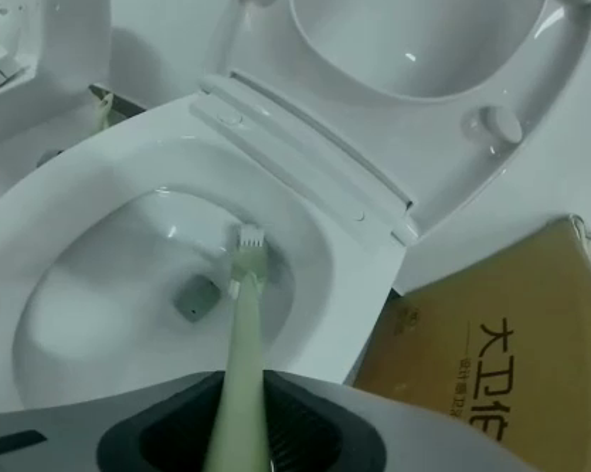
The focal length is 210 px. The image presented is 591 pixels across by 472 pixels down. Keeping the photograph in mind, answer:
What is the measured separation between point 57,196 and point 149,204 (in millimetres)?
151

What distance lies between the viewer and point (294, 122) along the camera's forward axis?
10.24 inches

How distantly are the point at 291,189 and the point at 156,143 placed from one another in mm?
164

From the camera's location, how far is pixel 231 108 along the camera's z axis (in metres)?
0.25

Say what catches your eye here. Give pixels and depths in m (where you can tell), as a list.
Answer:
- pale green toilet brush [237, 346]
- drain [196, 299]: 0.367 m

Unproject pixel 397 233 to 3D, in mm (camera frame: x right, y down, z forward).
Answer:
(126, -5, 262)

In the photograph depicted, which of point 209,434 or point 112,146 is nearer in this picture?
point 209,434

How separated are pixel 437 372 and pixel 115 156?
2.267 ft

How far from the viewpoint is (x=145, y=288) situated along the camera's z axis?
293 mm

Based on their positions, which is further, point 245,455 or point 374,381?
point 374,381

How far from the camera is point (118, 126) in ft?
0.60

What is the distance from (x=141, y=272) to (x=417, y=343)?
0.67 m

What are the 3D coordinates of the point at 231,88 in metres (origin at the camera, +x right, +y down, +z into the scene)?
(-0.076, -0.201, 0.254)

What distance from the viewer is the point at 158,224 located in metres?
0.29

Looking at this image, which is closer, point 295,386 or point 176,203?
point 295,386

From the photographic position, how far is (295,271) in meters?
0.26

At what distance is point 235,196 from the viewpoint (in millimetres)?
281

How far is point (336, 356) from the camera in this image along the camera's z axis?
157mm
